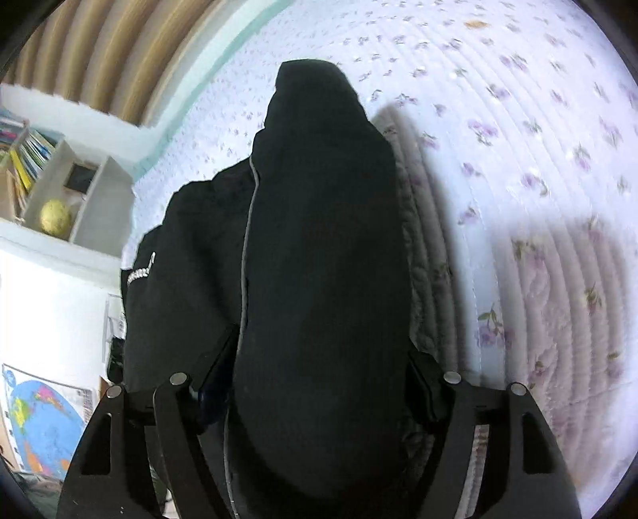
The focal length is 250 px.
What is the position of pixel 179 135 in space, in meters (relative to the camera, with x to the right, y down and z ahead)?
(-0.590, -0.558, 0.811)

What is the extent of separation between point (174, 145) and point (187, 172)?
0.470 metres

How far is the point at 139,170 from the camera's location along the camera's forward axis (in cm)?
104.5

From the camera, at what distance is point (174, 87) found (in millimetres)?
698

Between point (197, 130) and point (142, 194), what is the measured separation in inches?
25.50

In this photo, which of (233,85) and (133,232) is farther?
(133,232)

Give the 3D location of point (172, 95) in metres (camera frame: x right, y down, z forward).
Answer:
(-0.638, -0.749, 0.735)

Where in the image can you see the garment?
[319, 260]

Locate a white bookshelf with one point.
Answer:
(52, 192)

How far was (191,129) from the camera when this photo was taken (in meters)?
0.699

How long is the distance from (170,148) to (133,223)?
44.3 centimetres

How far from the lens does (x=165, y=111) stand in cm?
80.2

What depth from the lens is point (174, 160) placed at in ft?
2.425

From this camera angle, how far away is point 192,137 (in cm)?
64.3

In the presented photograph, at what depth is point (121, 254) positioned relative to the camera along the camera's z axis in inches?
38.84

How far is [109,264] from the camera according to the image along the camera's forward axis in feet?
2.928

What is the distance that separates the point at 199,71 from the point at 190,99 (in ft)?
0.462

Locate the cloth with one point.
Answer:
[184,256]
